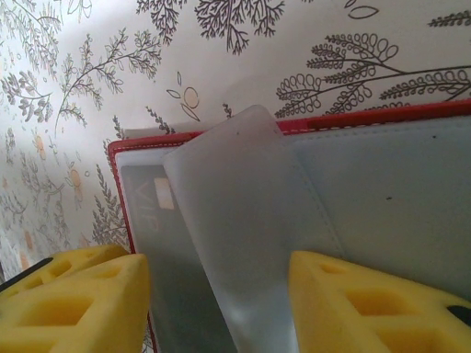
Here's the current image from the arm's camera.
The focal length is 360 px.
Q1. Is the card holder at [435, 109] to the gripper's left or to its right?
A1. Going by the photo, right.

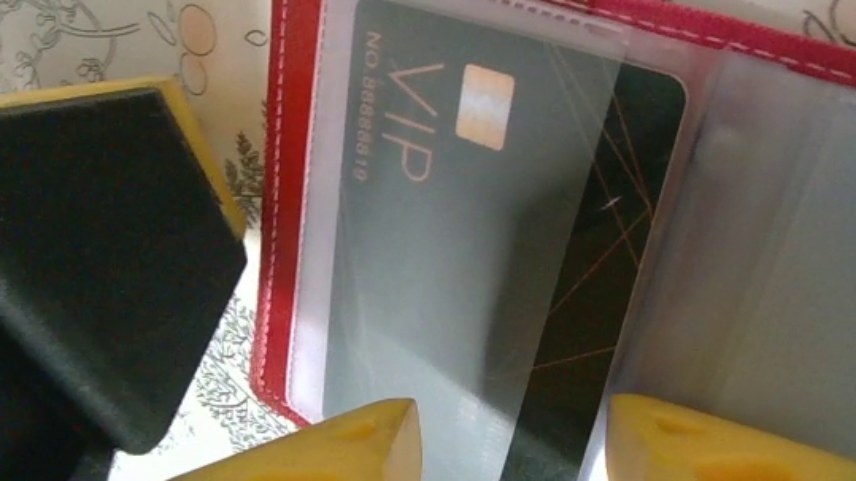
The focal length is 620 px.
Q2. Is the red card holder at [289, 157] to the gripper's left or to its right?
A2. Going by the photo, left.

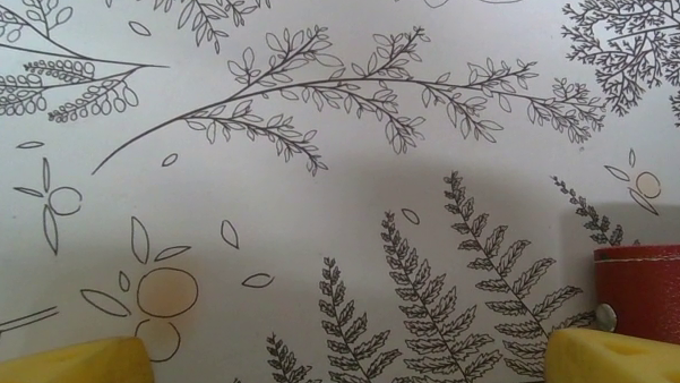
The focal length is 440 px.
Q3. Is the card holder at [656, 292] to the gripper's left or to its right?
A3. Going by the photo, right.

